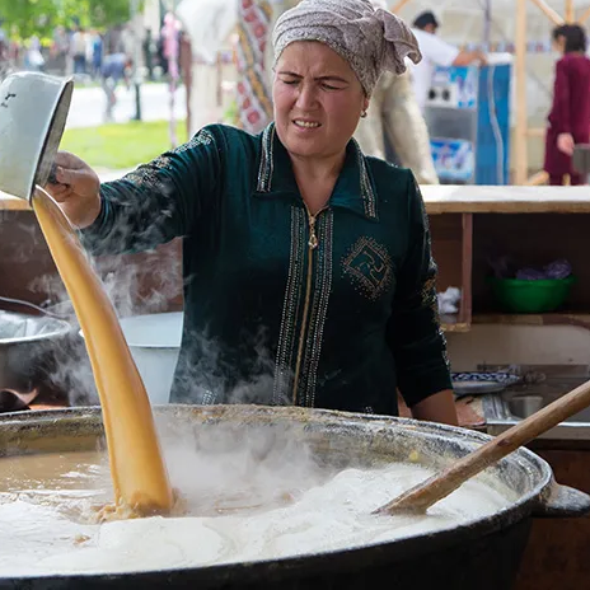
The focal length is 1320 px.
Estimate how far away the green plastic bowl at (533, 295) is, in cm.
448.8
